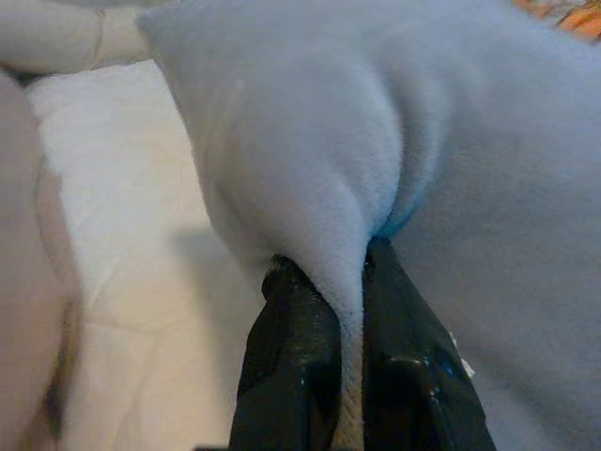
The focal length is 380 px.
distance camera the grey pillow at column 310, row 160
about 0.080 m
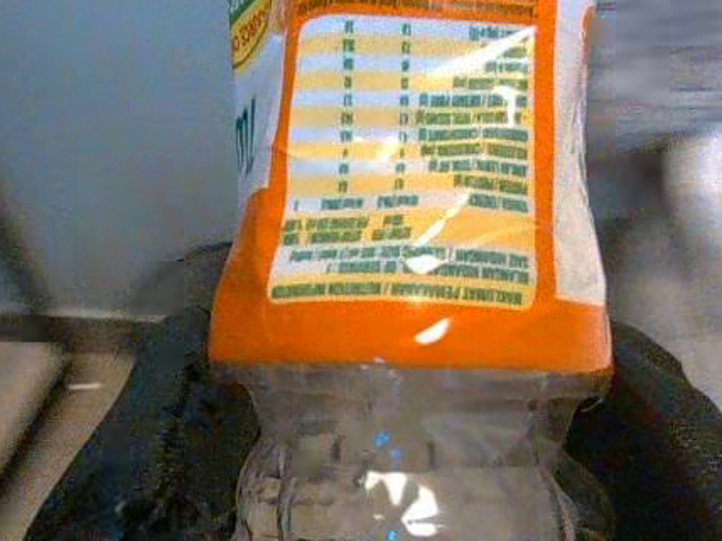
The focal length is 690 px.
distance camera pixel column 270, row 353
about 0.065 m
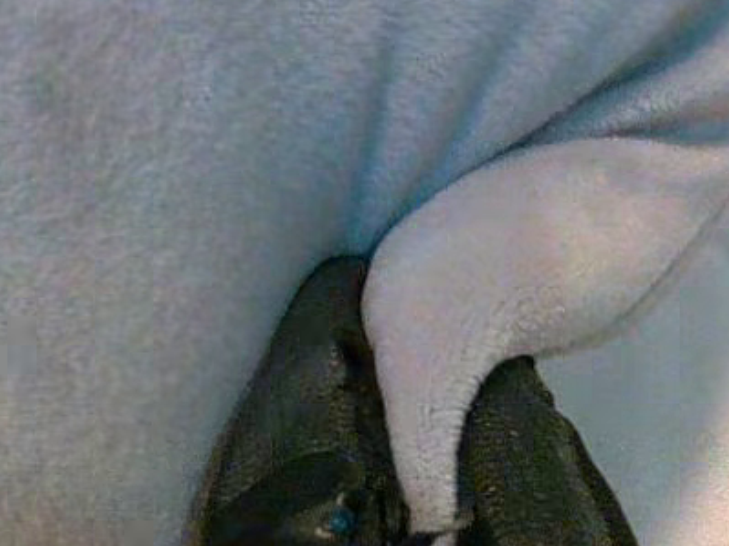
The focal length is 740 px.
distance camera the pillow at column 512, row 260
about 0.082 m
